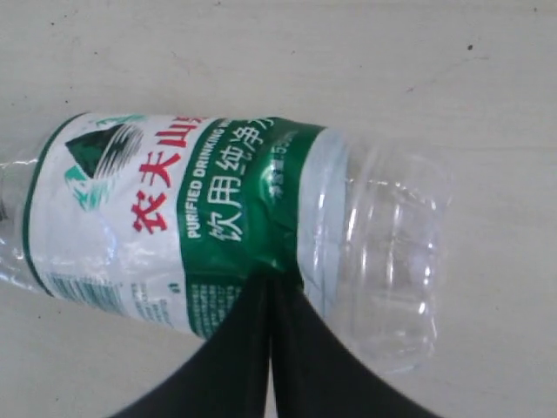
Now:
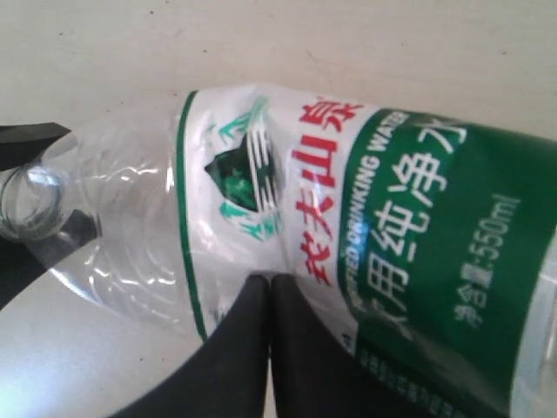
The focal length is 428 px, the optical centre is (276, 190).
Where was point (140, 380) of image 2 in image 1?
[32, 341]
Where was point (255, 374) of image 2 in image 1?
on the gripper
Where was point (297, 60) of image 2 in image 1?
[158, 64]
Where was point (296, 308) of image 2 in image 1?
on the gripper
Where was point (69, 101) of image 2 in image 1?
out of view
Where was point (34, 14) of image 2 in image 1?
out of view
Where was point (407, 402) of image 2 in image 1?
on the gripper
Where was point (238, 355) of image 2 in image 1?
on the gripper
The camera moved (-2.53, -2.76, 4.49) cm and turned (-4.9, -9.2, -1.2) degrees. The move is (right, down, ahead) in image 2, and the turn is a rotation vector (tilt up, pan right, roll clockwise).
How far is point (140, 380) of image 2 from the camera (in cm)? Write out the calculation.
In image 1: (32, 341)
Lens distortion: small
Corrected for the turn = (32, 341) rotated by (4.9, 9.2, 1.2) degrees = (118, 288)
Shift in y = 288 - 380 = -92 px
Pixels from centre = 288 - 190 = 98 px
Depth = (focal length · move down - pixels from centre · move ahead) / shift = (428 · (-2.76) - 98 · 4.49) / (-92) = (-1181.28 - 440.02) / (-92) = -1621.3 / (-92) = 17.6 cm
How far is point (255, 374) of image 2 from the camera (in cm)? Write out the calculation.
In image 1: it moves with the camera, so can't triangulate
Estimated depth ≈ 7.2 cm
